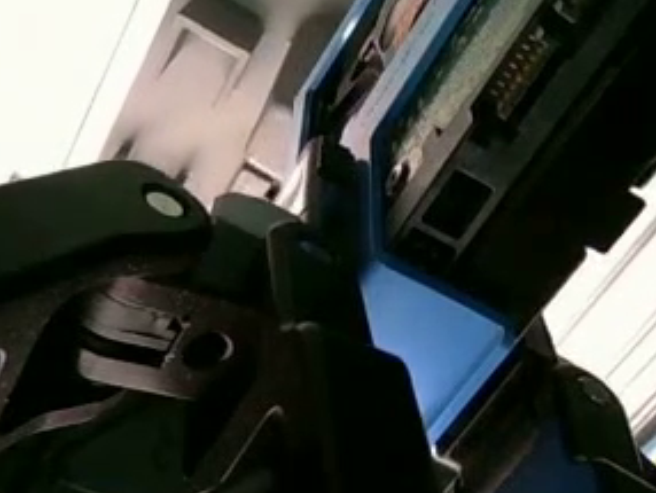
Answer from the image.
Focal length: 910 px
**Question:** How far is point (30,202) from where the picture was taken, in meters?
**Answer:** roughly 0.097 meters

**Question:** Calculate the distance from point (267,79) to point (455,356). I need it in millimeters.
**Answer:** roughly 351 millimeters

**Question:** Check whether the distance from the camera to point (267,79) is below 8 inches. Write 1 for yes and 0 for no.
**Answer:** 0

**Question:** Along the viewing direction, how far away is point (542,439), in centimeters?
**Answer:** roughly 12.0 centimeters

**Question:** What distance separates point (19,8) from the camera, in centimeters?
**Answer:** roughly 46.7 centimeters

